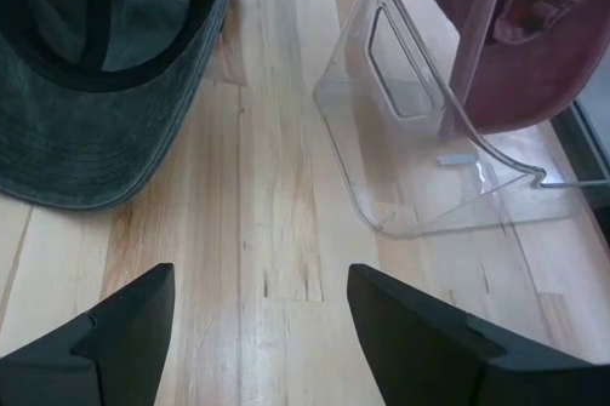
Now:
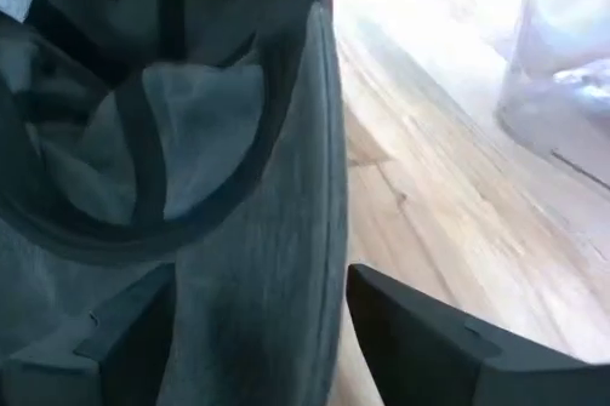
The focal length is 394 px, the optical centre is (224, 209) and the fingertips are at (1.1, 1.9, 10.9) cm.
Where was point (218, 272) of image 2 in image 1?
[128, 111]
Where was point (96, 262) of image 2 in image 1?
[56, 81]
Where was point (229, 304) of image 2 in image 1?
[128, 128]
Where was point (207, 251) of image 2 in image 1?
[125, 97]
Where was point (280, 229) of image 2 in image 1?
[164, 99]
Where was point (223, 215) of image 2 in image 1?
[139, 83]
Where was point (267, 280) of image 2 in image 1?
[151, 119]
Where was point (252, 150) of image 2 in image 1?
[166, 51]
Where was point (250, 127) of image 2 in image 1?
[170, 36]
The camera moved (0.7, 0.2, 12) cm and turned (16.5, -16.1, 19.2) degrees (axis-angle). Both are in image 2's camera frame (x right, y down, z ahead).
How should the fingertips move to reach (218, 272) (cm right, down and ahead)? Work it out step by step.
Match in image 1: (128, 111)
Lens distortion: small, but the point shifts too little to triangulate reliably
Estimated depth: about 11.7 cm
Right of the camera = (x - centre x) * depth / focal length = (218 - 224) * 11.7 / 394 = -0.2 cm
Down from the camera = (y - centre y) * depth / focal length = (272 - 209) * 11.7 / 394 = 1.9 cm
From the fingertips = (right, down, depth) - fingertips = (-0.2, 1.9, 11.7) - (1.1, 1.9, 10.9) = (-1.3, 0.0, 0.8) cm
Between the fingers? maybe
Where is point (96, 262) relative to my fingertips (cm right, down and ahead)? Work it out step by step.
Match in image 1: (56, 81)
Lens distortion: small
Without the rotation = (56, 81) rotated by (-16.5, 16.1, -19.2) degrees = (167, 240)
Parallax in x = 167 - 96 = 71 px
Pixels from centre = 167 - 224 = -57 px
Depth = (focal length * move right - pixels from centre * move ahead) / parallax = (394 * 0.7 - (-57) * 12) / 71 = (275.8 - (-684)) / 71 = 959.8 / 71 = 13.5 cm
Right of the camera = (x - centre x) * depth / focal length = (96 - 224) * 13.5 / 394 = -4.4 cm
Down from the camera = (y - centre y) * depth / focal length = (262 - 209) * 13.5 / 394 = 1.8 cm
From the fingertips = (right, down, depth) - fingertips = (-4.4, 1.8, 13.5) - (1.1, 1.9, 10.9) = (-5.5, -0.1, 2.6) cm
Between the fingers? no
